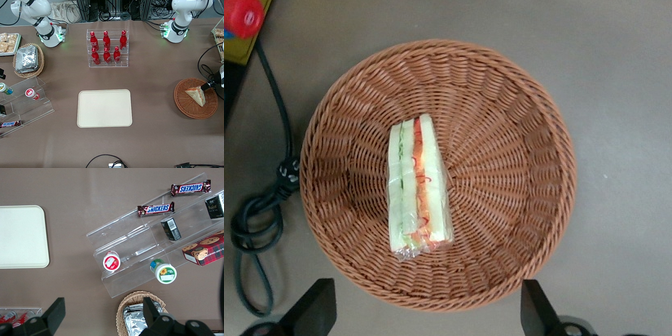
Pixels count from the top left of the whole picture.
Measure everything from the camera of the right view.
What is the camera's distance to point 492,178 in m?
0.37

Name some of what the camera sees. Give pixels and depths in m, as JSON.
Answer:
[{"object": "red button", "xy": [236, 10], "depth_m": 0.297}]

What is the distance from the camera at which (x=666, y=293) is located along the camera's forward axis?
39.3 centimetres

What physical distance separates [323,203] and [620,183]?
35.1 centimetres

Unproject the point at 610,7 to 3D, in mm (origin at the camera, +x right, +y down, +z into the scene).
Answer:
(183, -180, 357)

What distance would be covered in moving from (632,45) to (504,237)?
0.27 meters

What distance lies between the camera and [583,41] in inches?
14.28

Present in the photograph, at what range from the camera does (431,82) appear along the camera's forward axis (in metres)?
0.36

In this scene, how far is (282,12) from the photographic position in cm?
37.6

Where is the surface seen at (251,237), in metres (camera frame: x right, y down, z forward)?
(-0.241, 0.086, 0.386)

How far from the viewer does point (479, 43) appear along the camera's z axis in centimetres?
36.9

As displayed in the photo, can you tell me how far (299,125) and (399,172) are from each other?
0.546 feet

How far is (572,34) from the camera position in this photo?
14.27 inches

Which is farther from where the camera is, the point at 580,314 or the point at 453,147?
the point at 580,314

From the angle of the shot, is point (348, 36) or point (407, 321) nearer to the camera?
point (348, 36)

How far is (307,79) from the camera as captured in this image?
38.4 centimetres

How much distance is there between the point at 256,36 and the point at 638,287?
0.55 metres
